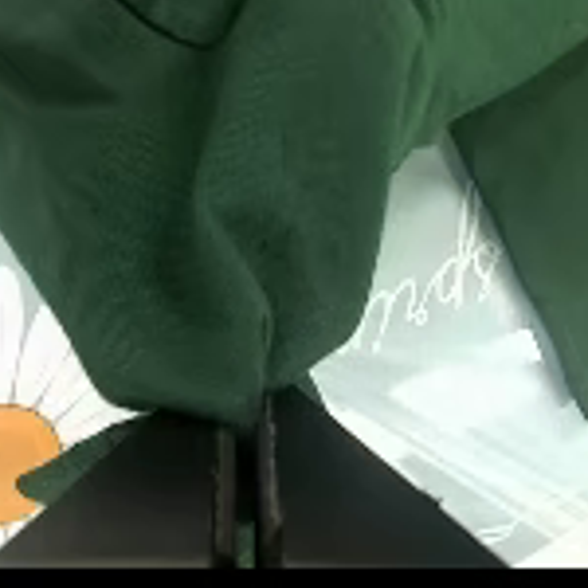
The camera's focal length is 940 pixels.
Input: What is the depth value of the spot at (488, 374) (inches)? Answer in JSON.
Output: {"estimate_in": 14.3}
Input: nearer the camera? the spot at (582, 64) or the spot at (96, 409)
Answer in JSON.
Output: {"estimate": "spot at (96, 409)"}
Input: Camera distance of the spot at (480, 143) (inches)? Answer in JSON.
Output: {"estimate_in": 13.0}
Input: Please report the distance between the lens and the spot at (542, 241). Answer in inches. Answer in JSON.
Output: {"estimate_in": 14.0}
